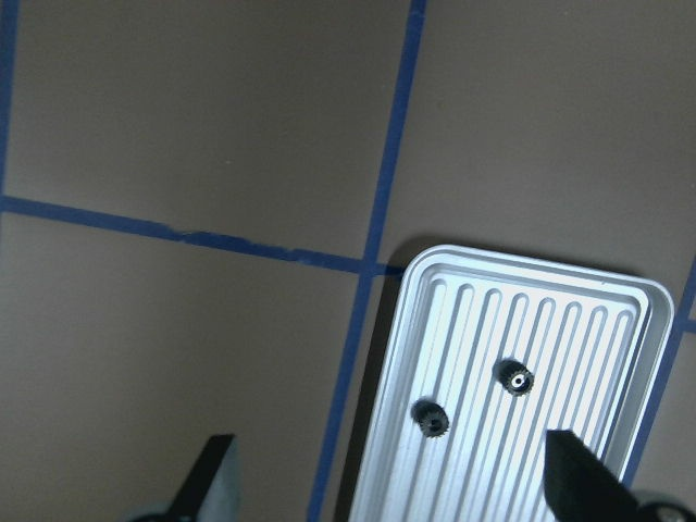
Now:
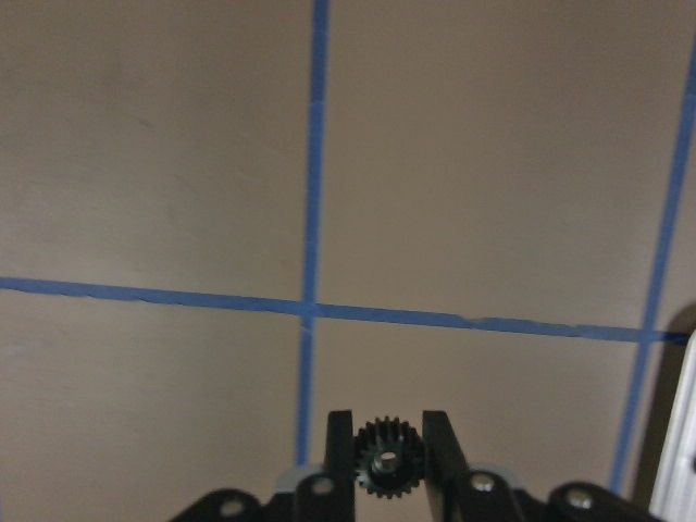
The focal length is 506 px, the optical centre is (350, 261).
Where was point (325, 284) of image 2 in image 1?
[15, 174]
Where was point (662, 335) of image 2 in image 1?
[383, 268]
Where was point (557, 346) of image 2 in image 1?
[273, 269]
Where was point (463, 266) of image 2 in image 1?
[171, 171]
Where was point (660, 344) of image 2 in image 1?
[381, 277]
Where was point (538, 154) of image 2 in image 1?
[250, 57]
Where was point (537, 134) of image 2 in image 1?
[249, 34]
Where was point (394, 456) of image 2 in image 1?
moved
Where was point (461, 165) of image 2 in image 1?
[167, 58]
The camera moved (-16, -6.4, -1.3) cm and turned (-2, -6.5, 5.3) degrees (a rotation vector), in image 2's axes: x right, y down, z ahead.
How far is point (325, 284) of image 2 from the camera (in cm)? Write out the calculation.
Same point in image 1: (15, 174)
Lens distortion: small
Corrected for the turn = (15, 174) rotated by (2, 6.5, -5.3) degrees = (84, 189)
Disparity in x = 84 − 325 = -241 px
Pixels from centre = 84 − 350 = -266 px
Depth = (focal length × move right − pixels from centre × move ahead) / disparity = (506 × (-16) − (-266) × (-1.3)) / (-241) = (-8096 − 345.8) / (-241) = -8441.8 / (-241) = 35.0 cm
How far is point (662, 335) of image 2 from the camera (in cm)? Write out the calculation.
Same point in image 1: (383, 268)
Lens distortion: small
Corrected for the turn = (383, 268) rotated by (2, 6.5, -5.3) degrees = (441, 245)
Disparity in x = 441 − 662 = -221 px
Pixels from centre = 441 − 350 = 91 px
Depth = (focal length × move right − pixels from centre × move ahead) / disparity = (506 × (-16) − 91 × (-1.3)) / (-221) = (-8096 − (-118.3)) / (-221) = -7977.7 / (-221) = 36.1 cm
